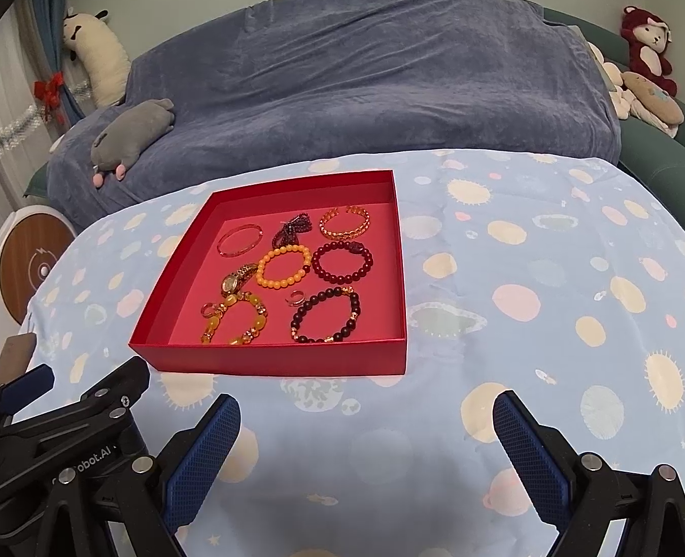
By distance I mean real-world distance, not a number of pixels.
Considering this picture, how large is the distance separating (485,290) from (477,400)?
0.11 m

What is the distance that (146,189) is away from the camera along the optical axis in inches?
36.73

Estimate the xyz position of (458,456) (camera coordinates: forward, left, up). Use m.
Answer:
(0.179, -0.078, -0.120)

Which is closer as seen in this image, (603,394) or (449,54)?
(603,394)

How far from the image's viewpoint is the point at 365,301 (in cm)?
28.7

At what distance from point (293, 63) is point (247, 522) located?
137.6 centimetres

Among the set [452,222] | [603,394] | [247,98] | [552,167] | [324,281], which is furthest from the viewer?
[247,98]

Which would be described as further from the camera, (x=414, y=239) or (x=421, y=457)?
(x=414, y=239)

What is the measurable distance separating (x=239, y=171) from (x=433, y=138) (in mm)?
595

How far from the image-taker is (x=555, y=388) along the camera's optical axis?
0.20 metres

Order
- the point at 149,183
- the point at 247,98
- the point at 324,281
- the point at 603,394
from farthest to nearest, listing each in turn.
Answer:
the point at 247,98
the point at 149,183
the point at 324,281
the point at 603,394

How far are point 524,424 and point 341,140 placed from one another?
3.007 feet

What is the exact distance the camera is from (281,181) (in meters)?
0.39

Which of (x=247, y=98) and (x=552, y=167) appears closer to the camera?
(x=552, y=167)

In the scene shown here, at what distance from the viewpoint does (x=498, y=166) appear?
444 mm

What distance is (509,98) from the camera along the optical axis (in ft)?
2.77

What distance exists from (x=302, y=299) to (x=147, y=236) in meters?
0.35

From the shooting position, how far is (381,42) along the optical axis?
0.99 meters

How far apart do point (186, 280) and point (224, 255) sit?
0.06 meters

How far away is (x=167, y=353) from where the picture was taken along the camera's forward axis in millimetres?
237

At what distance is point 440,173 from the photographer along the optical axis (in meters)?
0.44

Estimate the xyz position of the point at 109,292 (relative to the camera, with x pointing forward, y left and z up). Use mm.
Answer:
(374, 348, -10)

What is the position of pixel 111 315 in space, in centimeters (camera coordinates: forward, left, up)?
(33.9, 31.2, -3.9)
